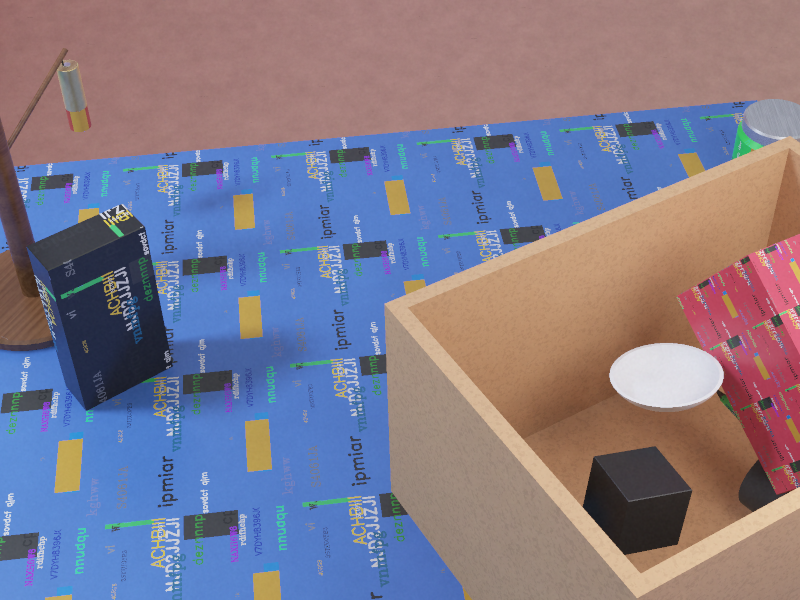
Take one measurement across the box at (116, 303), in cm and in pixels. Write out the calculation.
Actual span ≈ 9.8 cm
Endpoints: (48, 323), (157, 292)
Span in pixels = √((157 - 48)² + (323 - 292)²) = 113 px
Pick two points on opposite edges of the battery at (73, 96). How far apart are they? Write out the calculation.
Actual span ≈ 7.3 cm
Endpoints: (65, 60), (81, 131)
Span in pixels = √((81 - 65)² + (131 - 60)²) = 73 px
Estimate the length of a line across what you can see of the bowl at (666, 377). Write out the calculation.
Actual span ≈ 8.6 cm
Endpoints: (610, 377), (723, 377)
Span in pixels = 723 - 610 = 113 px
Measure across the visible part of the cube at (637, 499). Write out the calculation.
Actual span ≈ 7.3 cm
Endpoints: (629, 450), (646, 550)
Span in pixels = √((646 - 629)² + (550 - 450)²) = 101 px
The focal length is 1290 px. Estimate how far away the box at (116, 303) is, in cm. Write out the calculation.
Distance from the camera = focal length · actual span / span in pixels = 1290 · 9.8 / 113 = 111.9 cm
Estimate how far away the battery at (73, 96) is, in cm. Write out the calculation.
Distance from the camera = focal length · actual span / span in pixels = 1290 · 7.3 / 73 = 129.0 cm
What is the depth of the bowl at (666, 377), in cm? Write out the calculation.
Distance from the camera = focal length · actual span / span in pixels = 1290 · 8.6 / 113 = 98.2 cm
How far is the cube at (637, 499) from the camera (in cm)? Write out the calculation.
Distance from the camera = focal length · actual span / span in pixels = 1290 · 7.3 / 101 = 93.2 cm
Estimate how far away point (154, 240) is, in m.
1.35
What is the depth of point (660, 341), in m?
1.16
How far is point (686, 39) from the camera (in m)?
2.86
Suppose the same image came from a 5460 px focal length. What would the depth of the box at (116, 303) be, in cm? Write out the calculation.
Distance from the camera = focal length · actual span / span in pixels = 5460 · 9.8 / 113 = 473.5 cm
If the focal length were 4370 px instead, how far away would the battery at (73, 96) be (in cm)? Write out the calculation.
Distance from the camera = focal length · actual span / span in pixels = 4370 · 7.3 / 73 = 437.0 cm
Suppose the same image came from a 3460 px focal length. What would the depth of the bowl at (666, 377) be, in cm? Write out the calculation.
Distance from the camera = focal length · actual span / span in pixels = 3460 · 8.6 / 113 = 263.3 cm
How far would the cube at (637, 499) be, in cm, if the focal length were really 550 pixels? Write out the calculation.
Distance from the camera = focal length · actual span / span in pixels = 550 · 7.3 / 101 = 39.8 cm
